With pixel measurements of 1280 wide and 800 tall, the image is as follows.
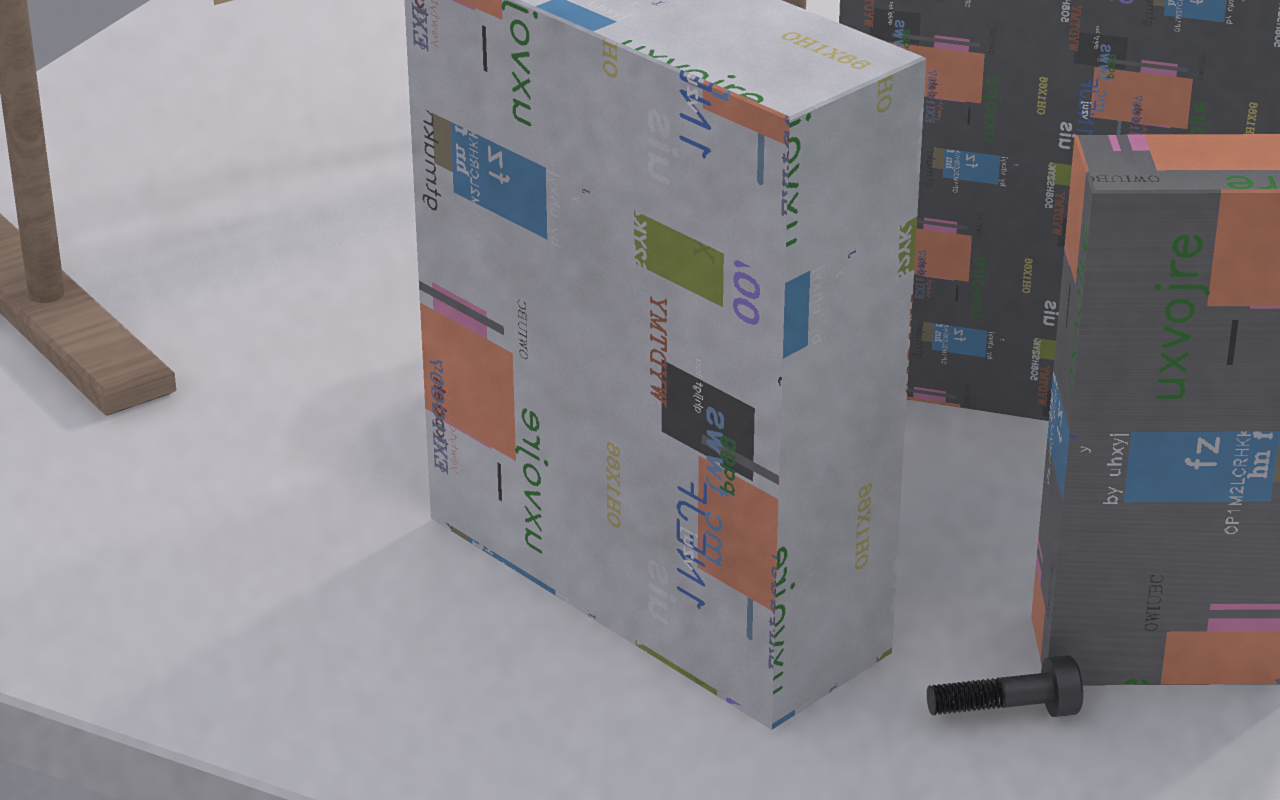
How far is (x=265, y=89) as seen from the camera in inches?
50.26

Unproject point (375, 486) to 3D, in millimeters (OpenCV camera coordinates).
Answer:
(-95, 31, 996)

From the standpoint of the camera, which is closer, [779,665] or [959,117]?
[779,665]

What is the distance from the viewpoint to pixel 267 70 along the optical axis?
50.94 inches

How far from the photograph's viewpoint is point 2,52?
1.028m

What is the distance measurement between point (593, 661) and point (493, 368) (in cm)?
10.2

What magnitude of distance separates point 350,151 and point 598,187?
406mm

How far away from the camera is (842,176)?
0.789 m

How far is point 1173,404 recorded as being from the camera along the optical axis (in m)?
0.838

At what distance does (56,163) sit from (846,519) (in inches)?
19.61

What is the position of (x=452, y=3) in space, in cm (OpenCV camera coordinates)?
(-5.8, -12.3, 85.4)

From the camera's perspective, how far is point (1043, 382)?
1023 mm

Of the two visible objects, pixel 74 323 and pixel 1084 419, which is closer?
pixel 1084 419

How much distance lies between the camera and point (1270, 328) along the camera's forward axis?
82.4cm

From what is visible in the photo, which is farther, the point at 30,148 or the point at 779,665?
the point at 30,148

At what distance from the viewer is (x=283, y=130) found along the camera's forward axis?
1.240m

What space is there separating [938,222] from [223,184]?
34.9cm

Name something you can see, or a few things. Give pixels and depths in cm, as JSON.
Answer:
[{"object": "box", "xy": [673, 320], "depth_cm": 83.3}]
